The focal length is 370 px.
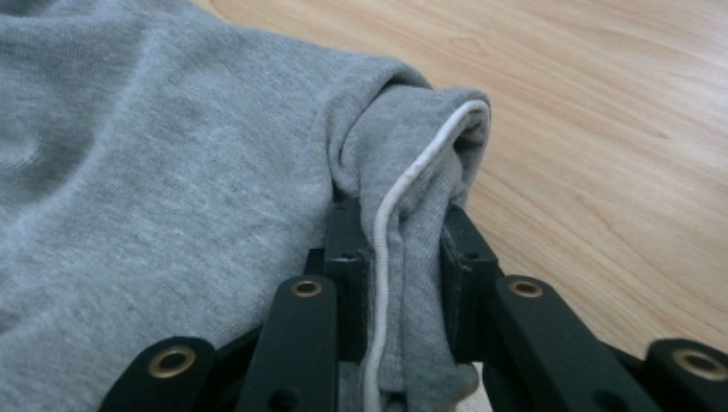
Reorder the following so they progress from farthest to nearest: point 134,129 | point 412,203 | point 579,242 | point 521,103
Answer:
point 521,103, point 579,242, point 134,129, point 412,203

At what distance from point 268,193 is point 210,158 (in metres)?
0.020

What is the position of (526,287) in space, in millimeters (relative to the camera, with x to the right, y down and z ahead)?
(30, 15, 69)

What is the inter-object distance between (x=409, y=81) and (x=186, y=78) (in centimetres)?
6.9

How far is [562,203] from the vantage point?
15.1 cm

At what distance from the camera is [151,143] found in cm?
10.3

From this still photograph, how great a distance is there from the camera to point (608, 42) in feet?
0.662

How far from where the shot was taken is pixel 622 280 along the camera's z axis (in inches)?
5.36

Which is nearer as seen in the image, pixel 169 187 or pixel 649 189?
pixel 169 187

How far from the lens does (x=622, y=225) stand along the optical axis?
5.80 inches

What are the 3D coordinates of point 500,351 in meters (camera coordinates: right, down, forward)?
(0.025, 0.026, 0.067)

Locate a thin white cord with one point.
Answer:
[385, 248]

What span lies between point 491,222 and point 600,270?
4.2 cm

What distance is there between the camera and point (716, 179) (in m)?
0.161

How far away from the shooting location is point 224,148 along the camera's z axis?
0.102 metres

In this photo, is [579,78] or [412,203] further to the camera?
[579,78]

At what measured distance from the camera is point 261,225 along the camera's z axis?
0.307ft
